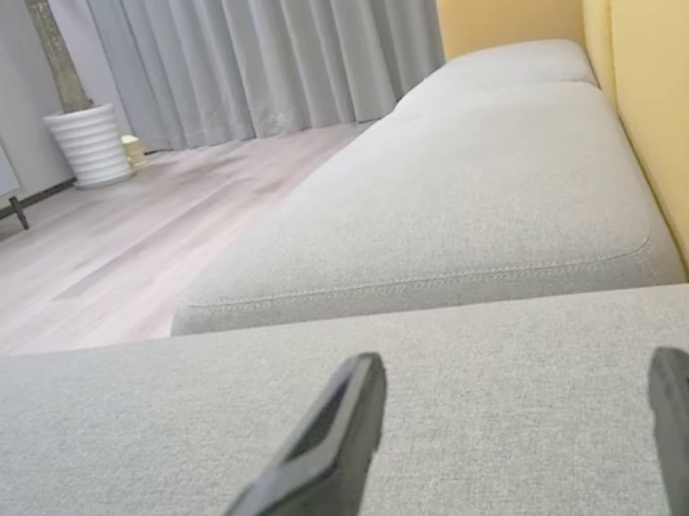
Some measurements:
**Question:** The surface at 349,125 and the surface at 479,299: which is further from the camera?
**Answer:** The surface at 349,125

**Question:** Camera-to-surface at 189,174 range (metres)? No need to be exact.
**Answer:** 3.5 m

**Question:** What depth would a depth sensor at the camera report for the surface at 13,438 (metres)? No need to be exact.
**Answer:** 0.5 m

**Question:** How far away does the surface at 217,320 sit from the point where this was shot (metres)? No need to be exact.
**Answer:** 0.7 m

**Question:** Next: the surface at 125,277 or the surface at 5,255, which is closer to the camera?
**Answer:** The surface at 125,277

